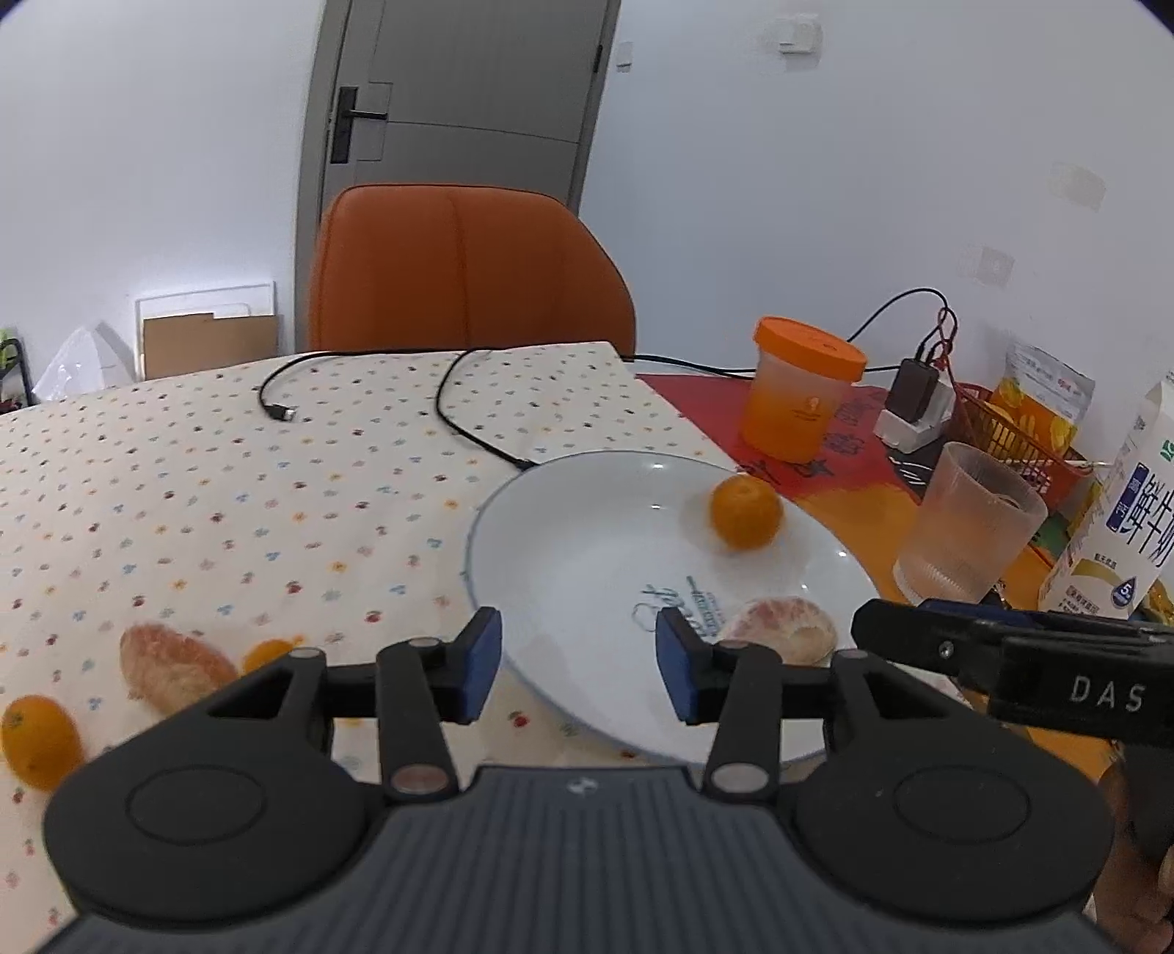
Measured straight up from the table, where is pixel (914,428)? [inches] About 1.1 in.
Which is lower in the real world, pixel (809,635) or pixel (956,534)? Pixel (809,635).
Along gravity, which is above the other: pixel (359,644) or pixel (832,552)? Pixel (832,552).
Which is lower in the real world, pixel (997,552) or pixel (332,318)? Pixel (332,318).
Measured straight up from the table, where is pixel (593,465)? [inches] About 1.4 in.
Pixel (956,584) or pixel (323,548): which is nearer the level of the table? Pixel (323,548).
